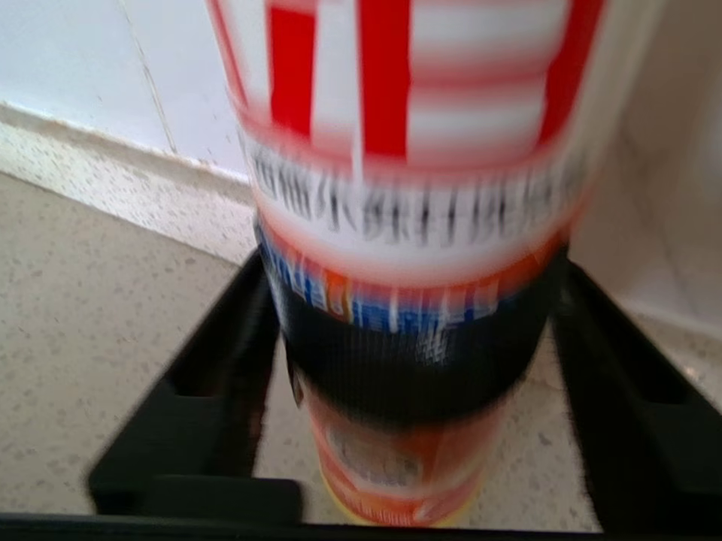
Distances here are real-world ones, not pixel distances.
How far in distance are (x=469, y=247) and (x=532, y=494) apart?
140 millimetres

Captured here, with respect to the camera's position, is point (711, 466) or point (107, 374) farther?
point (107, 374)

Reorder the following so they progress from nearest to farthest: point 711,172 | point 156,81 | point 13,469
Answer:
point 711,172
point 13,469
point 156,81

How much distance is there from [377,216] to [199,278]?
0.655 feet

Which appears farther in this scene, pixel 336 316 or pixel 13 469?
pixel 13 469

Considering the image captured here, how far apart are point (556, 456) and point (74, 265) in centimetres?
24.4

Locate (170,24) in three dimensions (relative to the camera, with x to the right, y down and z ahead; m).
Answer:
(-0.074, -0.096, 0.191)

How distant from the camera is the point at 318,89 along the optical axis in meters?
0.055

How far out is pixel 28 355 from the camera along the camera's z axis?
8.46 inches

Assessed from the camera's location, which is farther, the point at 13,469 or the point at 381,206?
the point at 13,469

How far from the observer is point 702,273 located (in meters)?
0.153

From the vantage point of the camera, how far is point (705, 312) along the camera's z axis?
6.32 inches

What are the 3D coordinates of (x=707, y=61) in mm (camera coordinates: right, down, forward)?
(84, -51, 117)

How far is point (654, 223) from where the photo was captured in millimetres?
150

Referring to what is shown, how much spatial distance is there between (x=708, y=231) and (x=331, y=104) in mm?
139

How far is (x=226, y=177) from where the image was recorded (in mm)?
229

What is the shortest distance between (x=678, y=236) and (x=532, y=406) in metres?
0.084

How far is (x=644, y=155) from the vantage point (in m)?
0.138

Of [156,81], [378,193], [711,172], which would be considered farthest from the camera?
[156,81]

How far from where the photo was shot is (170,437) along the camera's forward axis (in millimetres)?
69

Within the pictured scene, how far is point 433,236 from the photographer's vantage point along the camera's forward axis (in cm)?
6.4

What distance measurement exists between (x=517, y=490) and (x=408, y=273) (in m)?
0.137

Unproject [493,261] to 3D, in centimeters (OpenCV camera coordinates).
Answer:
(1.8, -0.1, 6.8)
